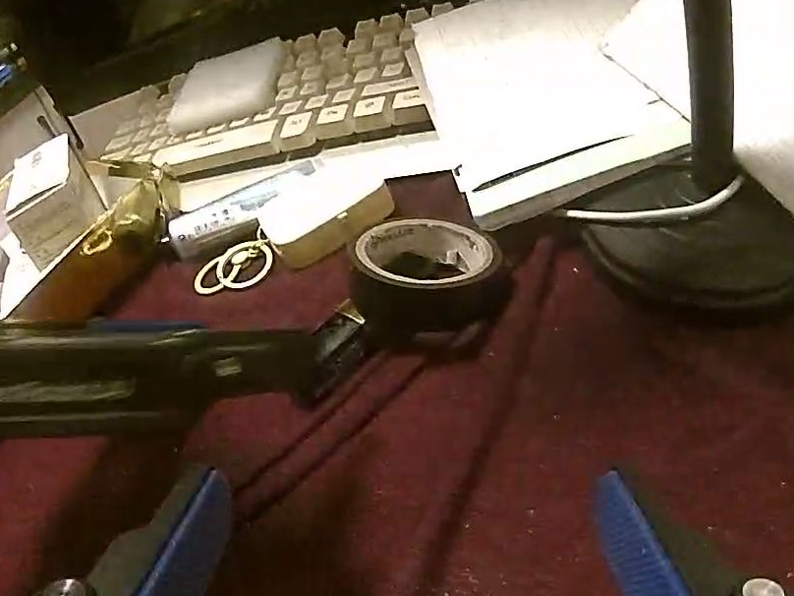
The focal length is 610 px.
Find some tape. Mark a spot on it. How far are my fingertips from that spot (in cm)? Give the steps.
Where the fingertips would meet: pixel (420, 477), depth ≈ 12.9 cm
Tape: pixel (418, 275), depth ≈ 22.5 cm
Forward = object depth - fingertip depth = 22.5 - 12.9 = 9.6 cm
Right of the fingertips ≈ 0.0 cm
Down from the fingertips ≈ -4.9 cm
Straight-line distance = sqrt(forward^2 + right^2 + down^2) = sqrt(9.6^2 + 0.0^2 + (-4.9)^2) = 10.8 cm
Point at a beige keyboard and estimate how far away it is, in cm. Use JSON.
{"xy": [341, 89], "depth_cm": 34.7}
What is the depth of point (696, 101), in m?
0.184
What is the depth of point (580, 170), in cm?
22.4
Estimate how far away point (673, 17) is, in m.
0.229
